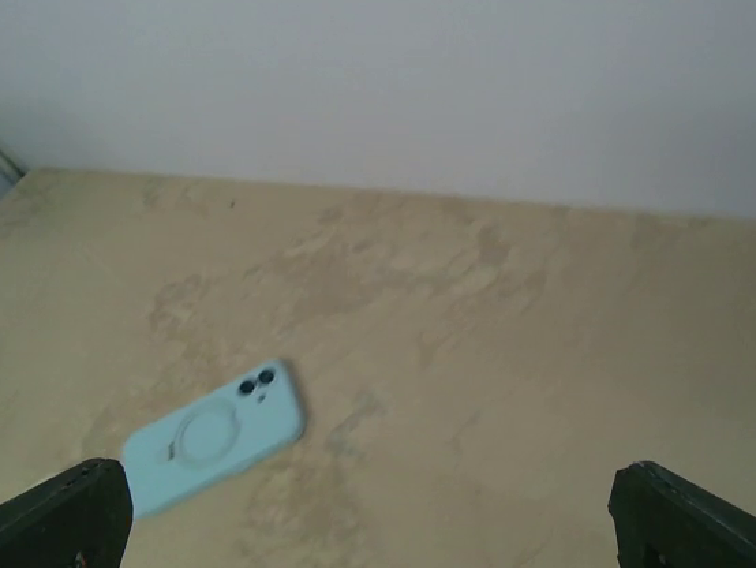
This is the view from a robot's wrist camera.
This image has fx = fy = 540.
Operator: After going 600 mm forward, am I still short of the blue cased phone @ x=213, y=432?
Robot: no
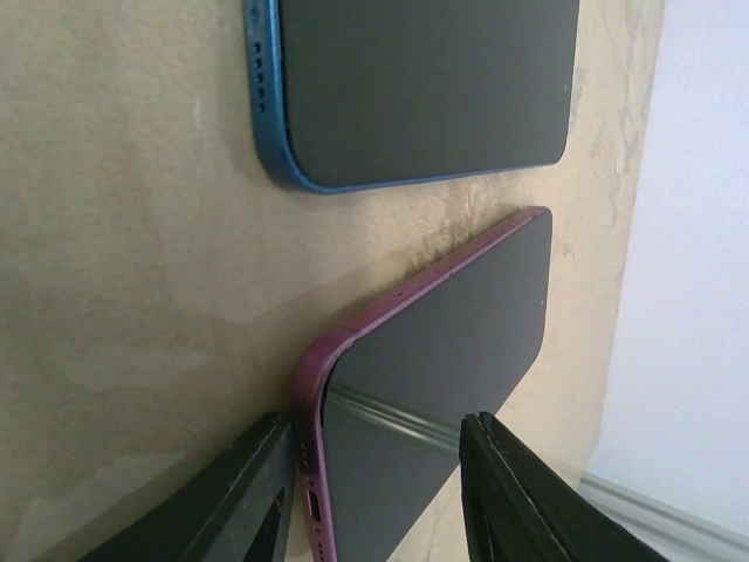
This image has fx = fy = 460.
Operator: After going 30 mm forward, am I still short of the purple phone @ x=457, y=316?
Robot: yes
